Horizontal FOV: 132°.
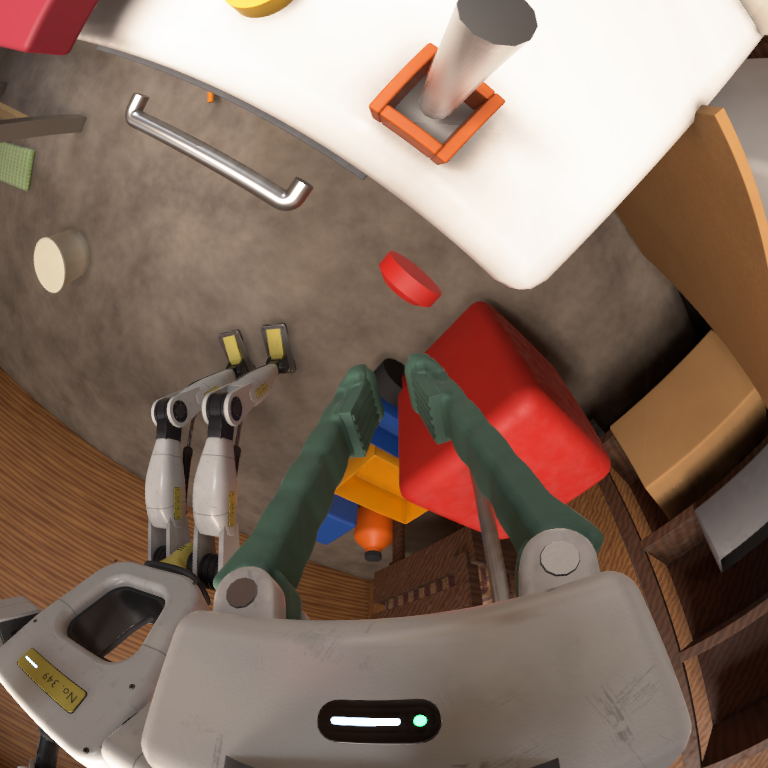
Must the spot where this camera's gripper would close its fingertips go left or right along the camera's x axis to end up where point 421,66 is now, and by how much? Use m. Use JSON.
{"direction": "right", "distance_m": 0.020}

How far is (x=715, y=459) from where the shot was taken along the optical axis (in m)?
0.72

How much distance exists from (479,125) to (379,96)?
0.07 m

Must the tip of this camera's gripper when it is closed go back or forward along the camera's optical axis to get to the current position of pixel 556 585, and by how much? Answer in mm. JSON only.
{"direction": "back", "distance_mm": 123}

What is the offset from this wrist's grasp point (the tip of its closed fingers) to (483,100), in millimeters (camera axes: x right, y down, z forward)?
(66, -205, -5)

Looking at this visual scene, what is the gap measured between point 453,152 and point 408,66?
0.241 feet

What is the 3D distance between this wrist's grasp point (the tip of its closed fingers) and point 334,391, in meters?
1.28

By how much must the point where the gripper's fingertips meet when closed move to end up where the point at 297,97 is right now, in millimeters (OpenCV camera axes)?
(-78, -241, 23)

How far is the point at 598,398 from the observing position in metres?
1.43

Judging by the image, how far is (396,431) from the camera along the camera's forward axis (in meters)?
1.55

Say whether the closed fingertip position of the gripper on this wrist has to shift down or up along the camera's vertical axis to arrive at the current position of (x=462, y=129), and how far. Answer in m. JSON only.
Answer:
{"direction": "up", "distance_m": 0.179}

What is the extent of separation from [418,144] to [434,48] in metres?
0.08

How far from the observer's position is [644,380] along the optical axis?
53.33 inches

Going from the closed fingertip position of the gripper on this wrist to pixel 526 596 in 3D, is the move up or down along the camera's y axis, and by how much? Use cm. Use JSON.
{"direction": "down", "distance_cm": 3.7}

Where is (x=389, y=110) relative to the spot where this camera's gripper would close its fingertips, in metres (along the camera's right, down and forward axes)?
(-0.001, -0.189, -0.001)

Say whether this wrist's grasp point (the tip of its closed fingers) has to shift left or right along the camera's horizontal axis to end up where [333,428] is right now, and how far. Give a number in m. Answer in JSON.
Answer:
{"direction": "left", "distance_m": 0.026}

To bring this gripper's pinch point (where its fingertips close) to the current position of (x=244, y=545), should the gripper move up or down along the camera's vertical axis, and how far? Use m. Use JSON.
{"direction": "down", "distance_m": 0.046}

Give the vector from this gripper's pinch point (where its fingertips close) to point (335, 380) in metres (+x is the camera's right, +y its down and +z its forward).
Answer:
(-0.210, -0.016, 1.224)

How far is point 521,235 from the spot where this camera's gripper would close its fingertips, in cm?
20.1

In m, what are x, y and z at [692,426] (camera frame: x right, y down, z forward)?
(0.958, 0.132, 0.717)
